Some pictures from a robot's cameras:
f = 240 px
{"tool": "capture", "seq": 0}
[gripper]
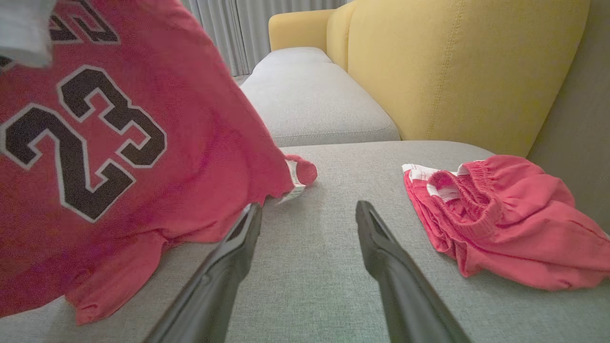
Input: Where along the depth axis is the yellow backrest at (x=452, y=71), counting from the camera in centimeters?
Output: 47.4 cm
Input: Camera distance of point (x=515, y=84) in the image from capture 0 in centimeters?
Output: 47.4 cm
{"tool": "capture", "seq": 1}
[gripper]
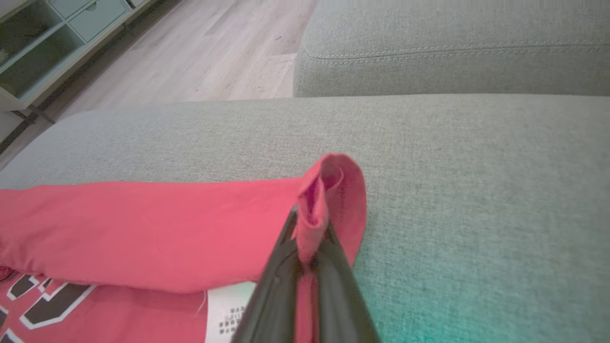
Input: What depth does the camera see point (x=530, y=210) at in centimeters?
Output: 10.3 cm
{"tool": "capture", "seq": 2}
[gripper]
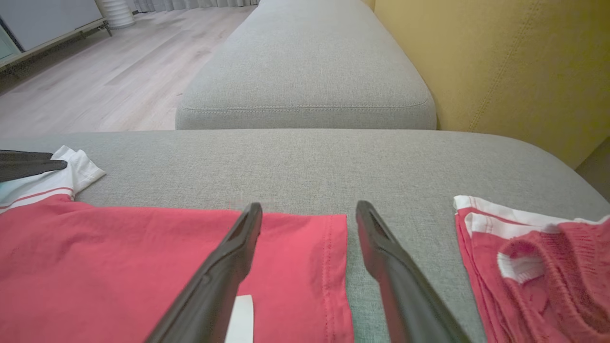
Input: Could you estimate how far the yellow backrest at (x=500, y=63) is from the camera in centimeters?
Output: 35.8 cm
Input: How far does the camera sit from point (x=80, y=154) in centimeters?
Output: 26.5 cm
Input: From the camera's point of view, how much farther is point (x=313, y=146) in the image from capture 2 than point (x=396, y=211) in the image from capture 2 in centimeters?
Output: 8.3 cm
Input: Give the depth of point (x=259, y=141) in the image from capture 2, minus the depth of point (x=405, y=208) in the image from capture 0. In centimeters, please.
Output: 4.6 cm
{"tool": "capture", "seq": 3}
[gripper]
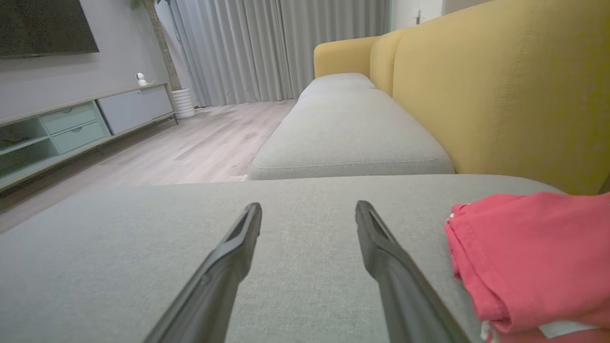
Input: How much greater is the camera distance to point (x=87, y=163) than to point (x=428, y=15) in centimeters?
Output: 35.4 cm
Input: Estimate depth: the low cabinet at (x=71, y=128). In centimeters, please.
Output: 172.2 cm
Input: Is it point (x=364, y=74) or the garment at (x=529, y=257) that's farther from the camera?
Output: point (x=364, y=74)
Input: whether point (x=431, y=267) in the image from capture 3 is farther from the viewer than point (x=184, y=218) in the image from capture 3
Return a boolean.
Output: false
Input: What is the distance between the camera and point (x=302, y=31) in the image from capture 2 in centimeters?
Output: 66.2 cm
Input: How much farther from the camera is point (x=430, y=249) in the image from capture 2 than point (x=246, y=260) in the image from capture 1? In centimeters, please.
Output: 8.1 cm
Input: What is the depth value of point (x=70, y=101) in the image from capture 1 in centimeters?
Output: 146.1 cm
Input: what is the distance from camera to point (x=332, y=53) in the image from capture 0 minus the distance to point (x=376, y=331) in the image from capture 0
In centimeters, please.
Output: 170.1 cm
